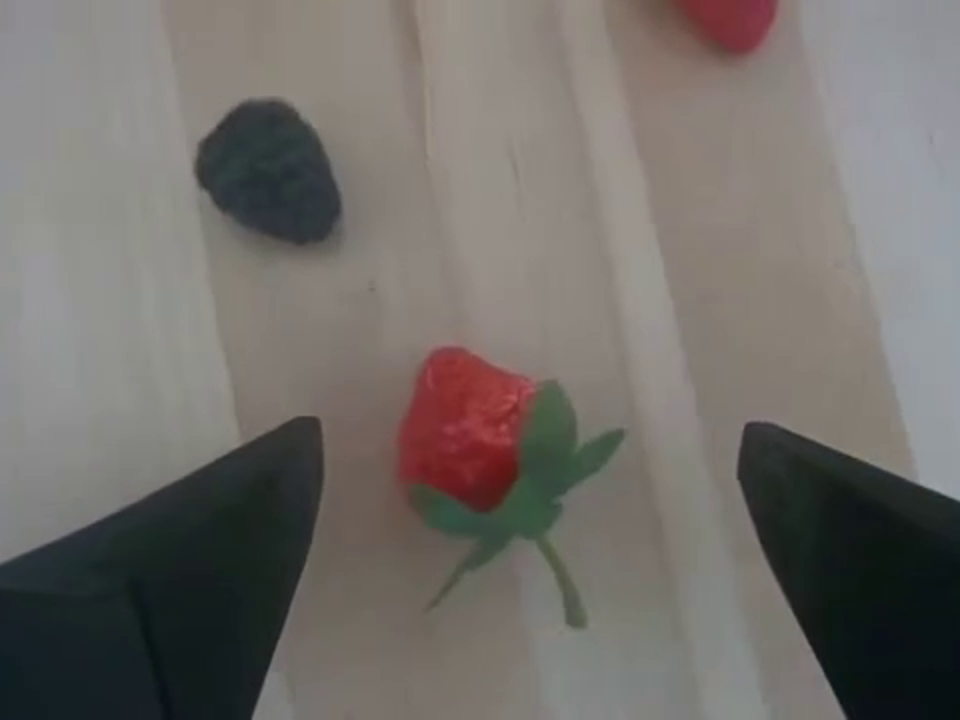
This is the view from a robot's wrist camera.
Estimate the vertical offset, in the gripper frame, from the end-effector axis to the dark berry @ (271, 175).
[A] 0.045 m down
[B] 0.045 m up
B
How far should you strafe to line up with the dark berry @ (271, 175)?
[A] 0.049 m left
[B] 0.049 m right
A
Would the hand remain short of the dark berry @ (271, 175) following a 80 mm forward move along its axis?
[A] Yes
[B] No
B
